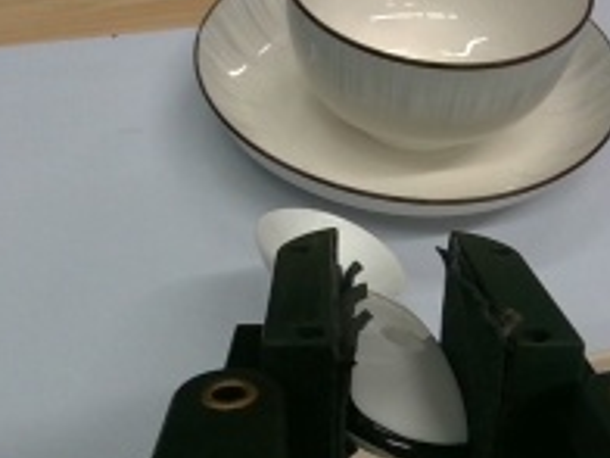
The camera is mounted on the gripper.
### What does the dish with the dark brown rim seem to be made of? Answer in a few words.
Glazed ceramic

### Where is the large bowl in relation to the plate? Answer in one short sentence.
The large bowl is sitting on the plate.

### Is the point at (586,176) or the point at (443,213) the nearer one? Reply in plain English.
The point at (443,213) is nearer the lens.

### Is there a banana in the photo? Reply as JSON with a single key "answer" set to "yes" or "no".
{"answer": "no"}

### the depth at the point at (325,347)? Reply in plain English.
Around 7.7 cm.

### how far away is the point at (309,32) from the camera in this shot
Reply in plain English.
It's about 23.6 cm away.

